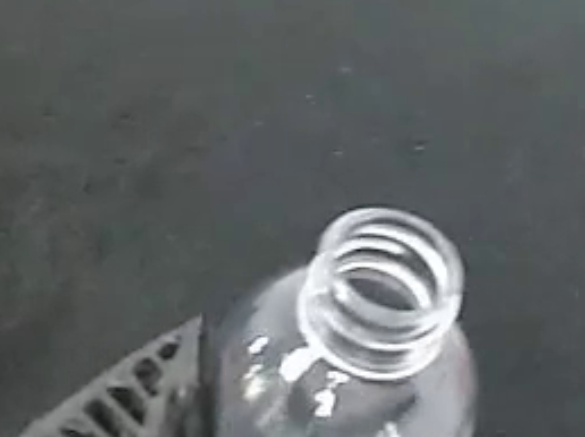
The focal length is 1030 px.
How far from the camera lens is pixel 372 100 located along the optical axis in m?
0.301

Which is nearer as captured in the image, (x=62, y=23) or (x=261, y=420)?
(x=261, y=420)

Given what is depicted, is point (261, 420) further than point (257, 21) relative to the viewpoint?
No

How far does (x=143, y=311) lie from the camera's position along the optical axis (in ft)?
0.809

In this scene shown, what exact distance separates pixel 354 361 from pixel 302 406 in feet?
0.040

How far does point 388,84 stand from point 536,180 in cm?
5.2

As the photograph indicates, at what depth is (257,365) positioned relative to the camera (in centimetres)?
14.4

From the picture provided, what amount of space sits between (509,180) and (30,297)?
13.5 cm

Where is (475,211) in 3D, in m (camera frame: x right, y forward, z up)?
(0.050, 0.282, 0.002)

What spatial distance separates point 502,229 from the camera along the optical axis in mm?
280

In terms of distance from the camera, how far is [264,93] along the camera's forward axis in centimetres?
29.6

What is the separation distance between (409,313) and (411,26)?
0.207 m

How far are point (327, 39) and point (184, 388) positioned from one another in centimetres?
21.1

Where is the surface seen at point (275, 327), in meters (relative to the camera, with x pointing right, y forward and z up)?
(-0.002, 0.143, -0.015)

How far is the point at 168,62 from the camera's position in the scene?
0.976 ft

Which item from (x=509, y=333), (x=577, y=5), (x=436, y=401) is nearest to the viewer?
(x=436, y=401)

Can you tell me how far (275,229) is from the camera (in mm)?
268

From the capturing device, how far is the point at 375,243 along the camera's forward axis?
0.137 meters

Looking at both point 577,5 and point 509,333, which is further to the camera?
point 577,5

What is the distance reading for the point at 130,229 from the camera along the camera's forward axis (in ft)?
0.852

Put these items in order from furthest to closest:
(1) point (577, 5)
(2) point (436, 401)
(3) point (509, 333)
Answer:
(1) point (577, 5) → (3) point (509, 333) → (2) point (436, 401)

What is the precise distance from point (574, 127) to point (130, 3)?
13.9cm

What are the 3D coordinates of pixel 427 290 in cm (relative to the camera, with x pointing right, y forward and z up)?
(1.8, 13.5, -1.0)
